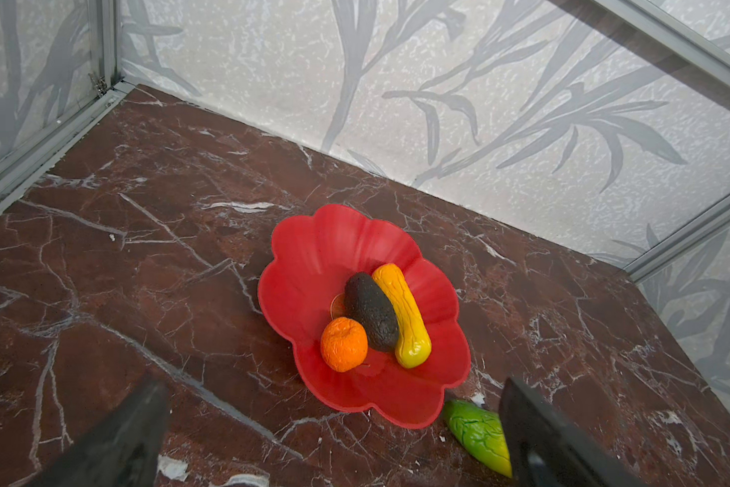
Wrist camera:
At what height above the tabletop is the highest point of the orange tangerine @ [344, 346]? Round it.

2 in

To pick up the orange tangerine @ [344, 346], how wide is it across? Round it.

2 in

